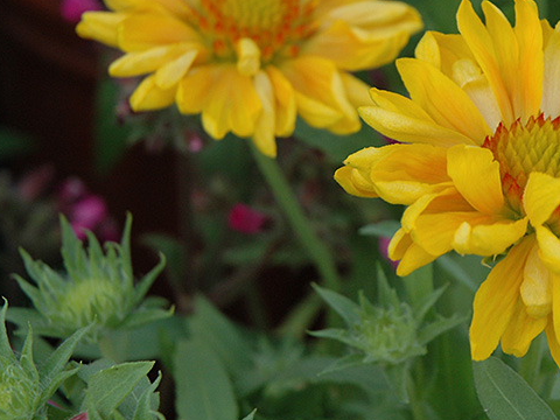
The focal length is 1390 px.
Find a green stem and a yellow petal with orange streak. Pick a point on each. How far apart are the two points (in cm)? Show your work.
Green stem: at (298, 218), depth: about 33.9 cm
Yellow petal with orange streak: at (484, 55), depth: about 25.4 cm
Gap across the image: about 5.5 cm
Depth gap = 33.9 - 25.4 = 8.5 cm
Distance = sqrt(gap across the image^2 + depth gap^2) = sqrt(5.5^2 + 8.5^2) = 10.1 cm
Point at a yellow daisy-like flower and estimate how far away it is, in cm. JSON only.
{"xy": [555, 180], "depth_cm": 23.4}
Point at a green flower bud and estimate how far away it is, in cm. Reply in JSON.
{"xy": [90, 288], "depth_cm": 27.9}
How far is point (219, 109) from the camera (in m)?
0.302
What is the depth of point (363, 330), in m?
0.272
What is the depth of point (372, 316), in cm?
27.5
